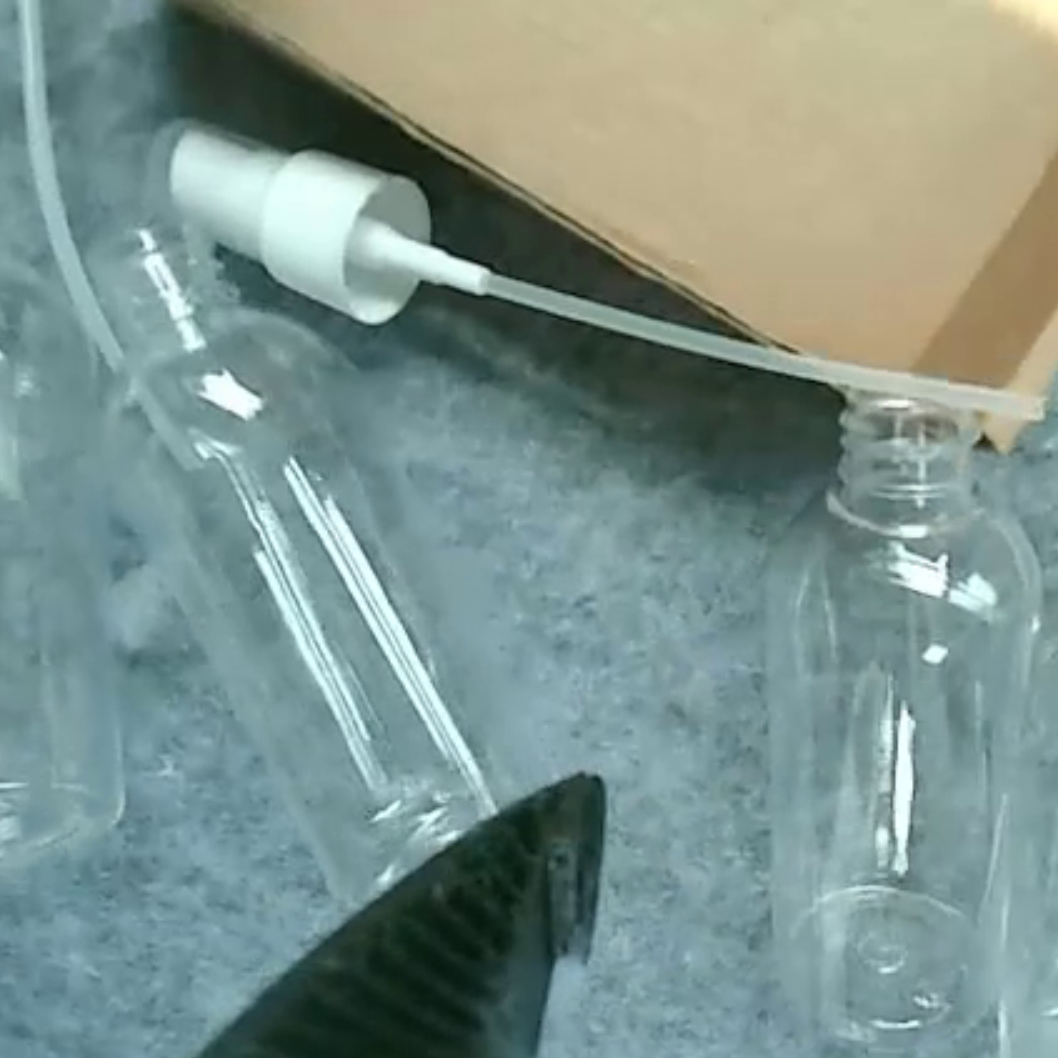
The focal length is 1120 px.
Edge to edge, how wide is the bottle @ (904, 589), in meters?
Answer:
0.048 m.
